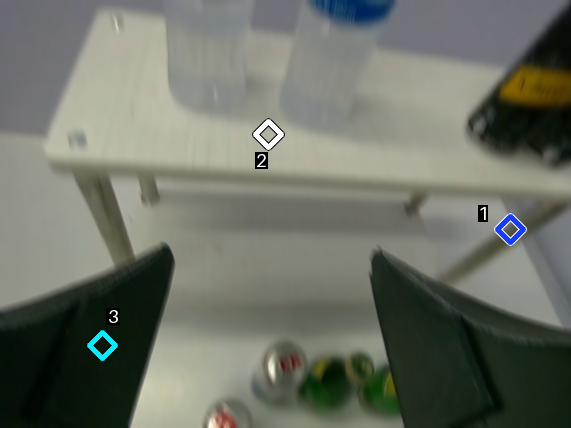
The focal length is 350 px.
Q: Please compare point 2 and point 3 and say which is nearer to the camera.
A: point 3
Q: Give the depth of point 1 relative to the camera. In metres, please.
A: 0.421 meters
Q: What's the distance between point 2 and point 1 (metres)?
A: 0.330 meters
